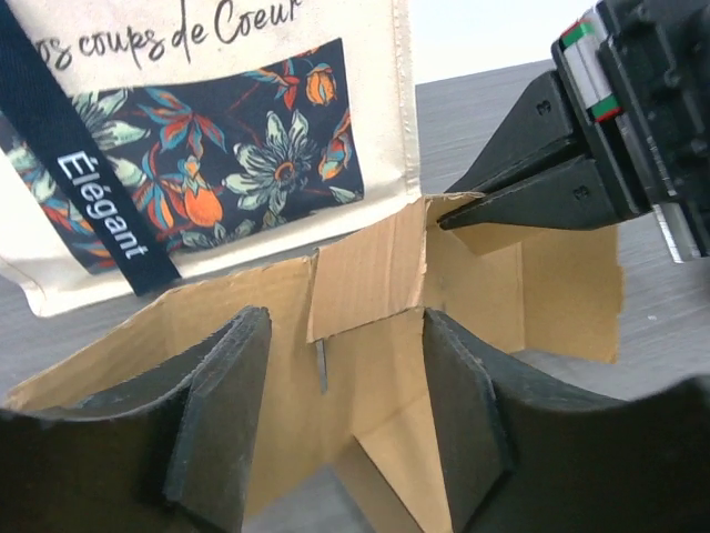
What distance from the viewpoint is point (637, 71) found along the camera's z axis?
0.406 ft

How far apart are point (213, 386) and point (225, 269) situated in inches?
11.54

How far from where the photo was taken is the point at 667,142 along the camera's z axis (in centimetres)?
12.3

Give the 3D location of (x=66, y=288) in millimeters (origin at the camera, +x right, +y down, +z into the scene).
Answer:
(-231, 15, 344)

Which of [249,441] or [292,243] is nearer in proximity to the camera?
[249,441]

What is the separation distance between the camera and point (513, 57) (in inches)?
24.50

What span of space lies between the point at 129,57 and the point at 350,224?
0.205 metres

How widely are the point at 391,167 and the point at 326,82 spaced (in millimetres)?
98

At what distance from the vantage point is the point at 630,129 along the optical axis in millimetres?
124

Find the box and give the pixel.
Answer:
(521, 288)

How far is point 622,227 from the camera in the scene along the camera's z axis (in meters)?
0.377

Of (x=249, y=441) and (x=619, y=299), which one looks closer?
(x=249, y=441)

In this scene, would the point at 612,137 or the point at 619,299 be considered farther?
the point at 619,299

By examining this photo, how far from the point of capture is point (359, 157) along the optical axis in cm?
35.5

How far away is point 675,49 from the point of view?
12.1 cm

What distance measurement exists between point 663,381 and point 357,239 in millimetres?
247

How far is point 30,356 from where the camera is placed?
32.2 centimetres

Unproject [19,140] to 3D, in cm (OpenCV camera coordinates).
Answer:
(-20.3, -7.7, 26.0)

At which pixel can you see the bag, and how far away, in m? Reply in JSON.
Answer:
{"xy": [222, 146], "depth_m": 0.295}
